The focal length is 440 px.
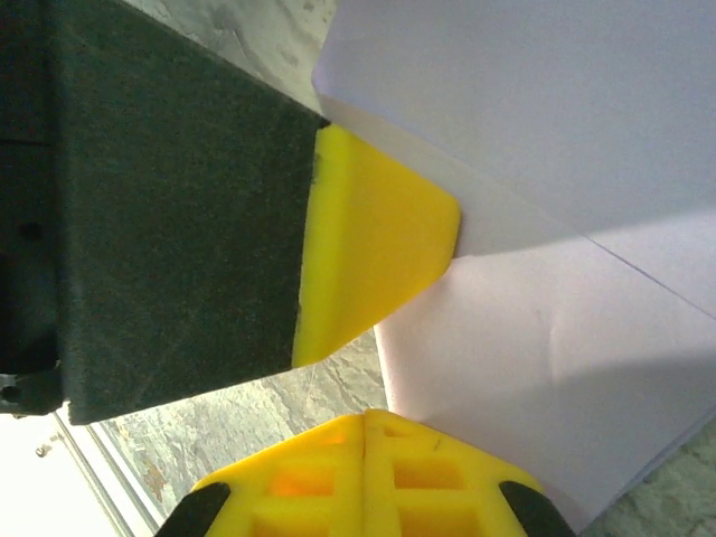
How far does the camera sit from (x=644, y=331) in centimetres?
7.1

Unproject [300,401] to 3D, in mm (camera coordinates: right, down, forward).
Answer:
(-17, 38, 126)

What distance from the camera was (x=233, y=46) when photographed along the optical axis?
0.120m

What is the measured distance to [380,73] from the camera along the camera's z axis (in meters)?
0.093

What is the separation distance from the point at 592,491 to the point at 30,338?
0.319 feet

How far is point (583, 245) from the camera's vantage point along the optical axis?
7.4 cm

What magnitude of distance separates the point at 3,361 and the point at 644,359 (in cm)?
9.9

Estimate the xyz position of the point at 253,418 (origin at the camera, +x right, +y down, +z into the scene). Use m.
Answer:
(-0.034, 0.049, 0.142)

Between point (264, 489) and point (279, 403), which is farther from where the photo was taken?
point (279, 403)

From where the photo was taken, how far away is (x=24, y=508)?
0.347 metres

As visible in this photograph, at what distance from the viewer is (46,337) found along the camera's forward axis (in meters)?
0.063

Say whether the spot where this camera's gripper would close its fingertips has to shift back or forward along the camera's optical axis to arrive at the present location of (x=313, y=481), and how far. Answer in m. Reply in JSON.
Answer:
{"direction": "back", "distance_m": 0.021}

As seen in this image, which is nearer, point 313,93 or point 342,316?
point 342,316

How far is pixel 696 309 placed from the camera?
0.066 metres

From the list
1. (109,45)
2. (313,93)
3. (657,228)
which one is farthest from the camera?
(313,93)

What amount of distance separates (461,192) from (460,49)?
2.7cm

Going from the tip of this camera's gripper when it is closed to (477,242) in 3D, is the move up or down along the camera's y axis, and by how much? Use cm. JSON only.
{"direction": "up", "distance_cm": 4.1}

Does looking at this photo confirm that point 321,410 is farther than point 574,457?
Yes

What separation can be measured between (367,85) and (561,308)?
61 mm

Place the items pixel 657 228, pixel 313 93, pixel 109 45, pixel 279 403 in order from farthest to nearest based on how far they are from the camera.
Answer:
pixel 279 403, pixel 313 93, pixel 657 228, pixel 109 45

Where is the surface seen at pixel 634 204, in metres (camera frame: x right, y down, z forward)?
(0.044, -0.010, 0.069)

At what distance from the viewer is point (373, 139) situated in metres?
0.097

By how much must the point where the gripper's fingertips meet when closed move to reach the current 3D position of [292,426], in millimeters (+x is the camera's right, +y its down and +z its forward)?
(-21, 12, 36)

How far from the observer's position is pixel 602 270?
0.073 m

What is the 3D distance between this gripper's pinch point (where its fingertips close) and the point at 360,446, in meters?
0.019
